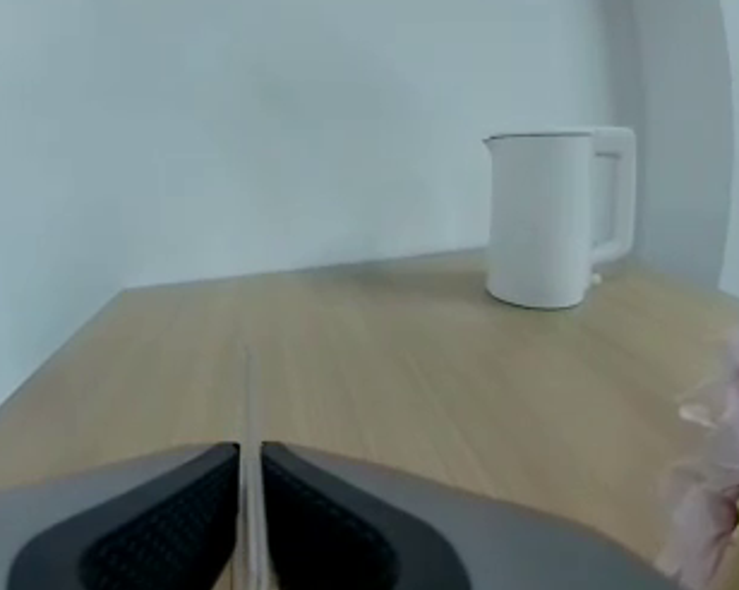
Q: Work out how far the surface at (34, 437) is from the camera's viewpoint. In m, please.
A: 0.221 metres
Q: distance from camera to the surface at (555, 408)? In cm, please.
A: 31.7 centimetres
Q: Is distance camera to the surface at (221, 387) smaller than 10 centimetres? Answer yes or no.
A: No
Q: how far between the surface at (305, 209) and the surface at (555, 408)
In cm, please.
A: 52.0 centimetres
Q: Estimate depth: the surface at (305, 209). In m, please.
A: 0.671 metres
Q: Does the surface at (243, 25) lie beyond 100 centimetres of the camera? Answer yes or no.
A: No
